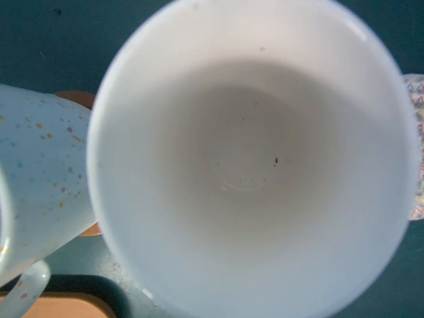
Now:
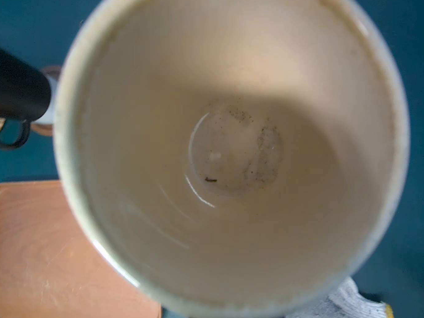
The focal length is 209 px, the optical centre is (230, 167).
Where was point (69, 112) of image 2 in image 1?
moved
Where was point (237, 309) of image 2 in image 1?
moved
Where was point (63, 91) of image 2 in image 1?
moved
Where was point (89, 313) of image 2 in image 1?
out of view
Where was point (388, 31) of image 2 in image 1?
out of view
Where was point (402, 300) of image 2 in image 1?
out of view
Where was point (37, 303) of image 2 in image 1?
out of view
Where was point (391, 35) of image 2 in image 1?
out of view
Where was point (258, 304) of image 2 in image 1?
moved
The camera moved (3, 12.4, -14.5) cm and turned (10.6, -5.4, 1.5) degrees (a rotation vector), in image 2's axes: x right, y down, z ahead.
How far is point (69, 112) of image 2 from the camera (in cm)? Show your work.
Match in image 1: it moved, so can't triangulate
Estimated depth ≈ 5.0 cm
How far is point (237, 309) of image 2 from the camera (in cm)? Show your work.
Match in image 1: it moved, so can't triangulate
Estimated depth ≈ 5.1 cm
